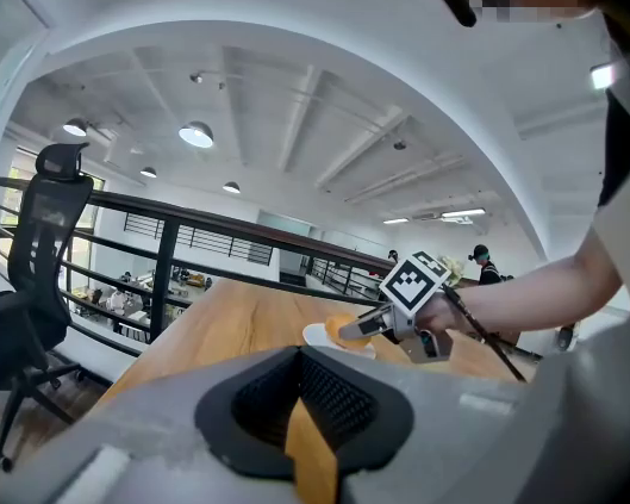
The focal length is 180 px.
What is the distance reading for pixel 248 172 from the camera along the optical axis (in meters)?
5.605

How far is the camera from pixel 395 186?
4789 mm

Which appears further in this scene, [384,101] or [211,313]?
[384,101]

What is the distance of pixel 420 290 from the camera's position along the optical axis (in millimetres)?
236

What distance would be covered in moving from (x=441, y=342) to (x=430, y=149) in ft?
13.649

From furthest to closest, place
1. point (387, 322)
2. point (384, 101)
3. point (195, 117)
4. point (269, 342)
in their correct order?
point (195, 117) > point (384, 101) > point (269, 342) > point (387, 322)

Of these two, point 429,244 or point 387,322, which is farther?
point 429,244

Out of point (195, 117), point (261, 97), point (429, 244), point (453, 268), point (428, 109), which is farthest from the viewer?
point (429, 244)

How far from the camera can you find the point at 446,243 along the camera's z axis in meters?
4.910

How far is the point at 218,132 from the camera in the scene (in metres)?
3.839

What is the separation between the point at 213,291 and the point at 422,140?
4087 millimetres

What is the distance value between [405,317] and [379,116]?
382.6cm

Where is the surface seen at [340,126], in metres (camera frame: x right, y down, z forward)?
(0.596, -2.684, 3.448)

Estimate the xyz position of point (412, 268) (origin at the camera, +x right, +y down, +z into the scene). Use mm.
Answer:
(144, 24, 253)

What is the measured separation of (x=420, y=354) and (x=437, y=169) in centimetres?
445.7

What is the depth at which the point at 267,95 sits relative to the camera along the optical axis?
2782 millimetres

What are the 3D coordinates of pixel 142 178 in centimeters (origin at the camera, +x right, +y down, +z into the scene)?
(-616.4, -276.8, 452.3)

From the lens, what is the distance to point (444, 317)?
238mm

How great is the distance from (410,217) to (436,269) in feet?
20.586

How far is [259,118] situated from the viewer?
3467 mm

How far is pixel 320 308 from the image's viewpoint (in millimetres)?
607

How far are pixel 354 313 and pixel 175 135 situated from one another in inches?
245.47

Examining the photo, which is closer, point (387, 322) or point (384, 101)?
point (387, 322)
